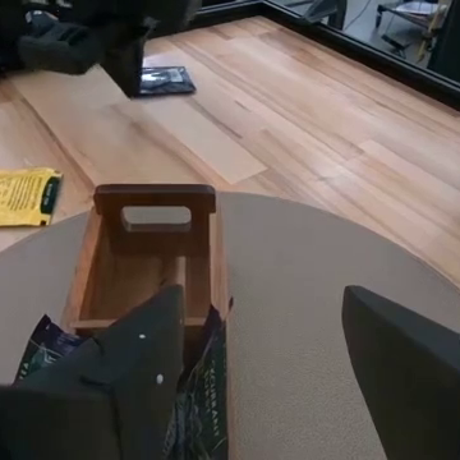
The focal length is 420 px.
the yellow sachet near column 7, row 198 ahead of fingertips along the approach axis: 20.7 centimetres.
gripper tip distance to the wooden tray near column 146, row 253: 17.2 centimetres.
the yellow sachet near column 7, row 198 lateral offset from jaws: Left: 18.0 centimetres.
